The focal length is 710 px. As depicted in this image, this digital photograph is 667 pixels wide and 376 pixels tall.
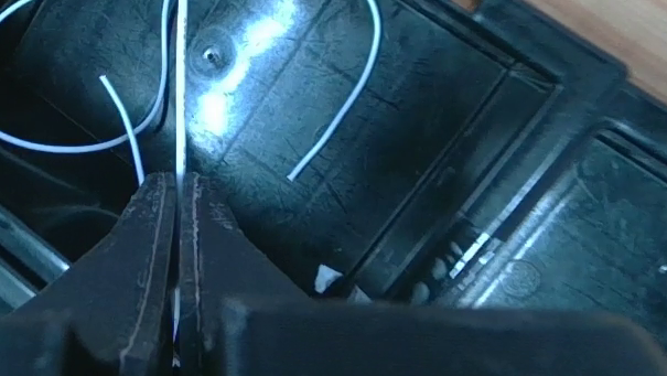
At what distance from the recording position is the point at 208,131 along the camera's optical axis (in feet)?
0.784

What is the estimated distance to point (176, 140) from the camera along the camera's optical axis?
23.6 cm

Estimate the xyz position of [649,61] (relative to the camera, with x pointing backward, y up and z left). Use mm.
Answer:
(-231, 38, -91)

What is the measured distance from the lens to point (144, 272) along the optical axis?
9.0 cm

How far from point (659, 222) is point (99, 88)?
0.181 m

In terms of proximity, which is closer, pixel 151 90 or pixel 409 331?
pixel 409 331

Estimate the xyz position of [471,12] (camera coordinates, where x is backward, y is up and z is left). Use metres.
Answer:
(-0.150, 0.036, -0.027)

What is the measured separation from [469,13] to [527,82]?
2.1 cm

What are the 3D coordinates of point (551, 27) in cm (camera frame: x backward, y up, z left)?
(-14.9, 3.2, -4.2)

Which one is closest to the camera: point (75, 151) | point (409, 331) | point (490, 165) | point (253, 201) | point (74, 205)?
point (409, 331)

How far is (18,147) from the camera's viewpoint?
20.1 cm

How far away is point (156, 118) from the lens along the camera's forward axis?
0.240 meters

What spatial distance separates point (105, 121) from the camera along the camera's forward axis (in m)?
0.242

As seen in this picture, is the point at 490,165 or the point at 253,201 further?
the point at 253,201

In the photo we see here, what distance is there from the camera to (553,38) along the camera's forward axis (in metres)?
0.149

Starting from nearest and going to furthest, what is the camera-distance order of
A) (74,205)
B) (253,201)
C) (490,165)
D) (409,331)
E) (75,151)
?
(409,331), (490,165), (74,205), (75,151), (253,201)

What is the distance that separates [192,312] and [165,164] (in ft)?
0.559

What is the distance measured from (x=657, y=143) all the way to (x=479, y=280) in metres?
0.044

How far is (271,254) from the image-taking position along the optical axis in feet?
0.808

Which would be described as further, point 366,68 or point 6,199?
point 366,68

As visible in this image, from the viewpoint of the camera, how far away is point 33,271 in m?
0.172

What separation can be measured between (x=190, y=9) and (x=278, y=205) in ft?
0.237

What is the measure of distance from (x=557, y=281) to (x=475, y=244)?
3.72 inches
